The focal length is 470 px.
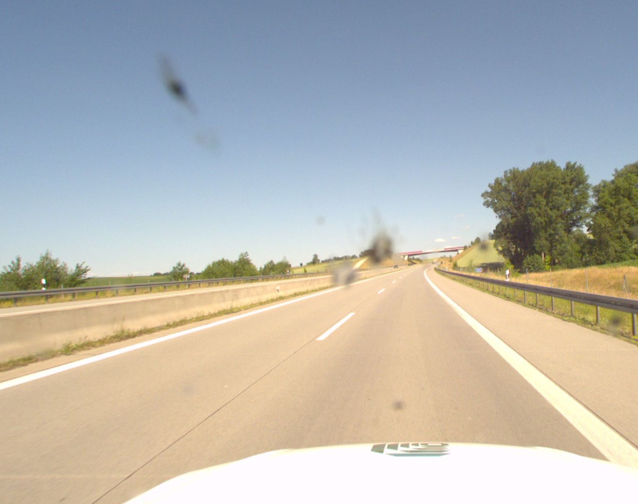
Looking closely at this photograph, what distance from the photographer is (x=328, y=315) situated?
50.8ft

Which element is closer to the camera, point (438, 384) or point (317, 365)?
point (438, 384)

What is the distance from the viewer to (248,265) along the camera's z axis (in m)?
64.5

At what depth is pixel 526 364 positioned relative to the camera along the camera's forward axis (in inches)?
266

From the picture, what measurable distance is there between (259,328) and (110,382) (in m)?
5.71

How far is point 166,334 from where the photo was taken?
39.6 feet

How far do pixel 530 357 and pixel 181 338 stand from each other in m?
7.69

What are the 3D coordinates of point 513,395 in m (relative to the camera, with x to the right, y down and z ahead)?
(2.28, 1.65, 5.18)

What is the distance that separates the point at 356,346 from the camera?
9.29 metres

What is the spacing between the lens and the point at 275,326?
42.9 feet

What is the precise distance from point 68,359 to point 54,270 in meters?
31.2

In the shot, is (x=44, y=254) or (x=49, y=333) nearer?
(x=49, y=333)

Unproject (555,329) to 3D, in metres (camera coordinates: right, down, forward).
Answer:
(5.54, 1.79, 10.22)

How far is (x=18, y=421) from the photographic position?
18.2 ft

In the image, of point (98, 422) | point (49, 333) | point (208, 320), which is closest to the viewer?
point (98, 422)

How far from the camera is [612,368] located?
620cm

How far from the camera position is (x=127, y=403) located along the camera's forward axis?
597 centimetres

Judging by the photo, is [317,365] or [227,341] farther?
[227,341]

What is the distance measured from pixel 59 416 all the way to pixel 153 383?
59.9 inches

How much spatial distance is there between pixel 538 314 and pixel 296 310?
832cm

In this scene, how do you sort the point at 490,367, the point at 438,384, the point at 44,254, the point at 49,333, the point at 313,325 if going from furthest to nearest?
the point at 44,254
the point at 313,325
the point at 49,333
the point at 490,367
the point at 438,384

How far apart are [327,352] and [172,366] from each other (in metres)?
2.52

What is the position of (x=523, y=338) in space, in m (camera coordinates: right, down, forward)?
(4.27, 1.78, 9.23)
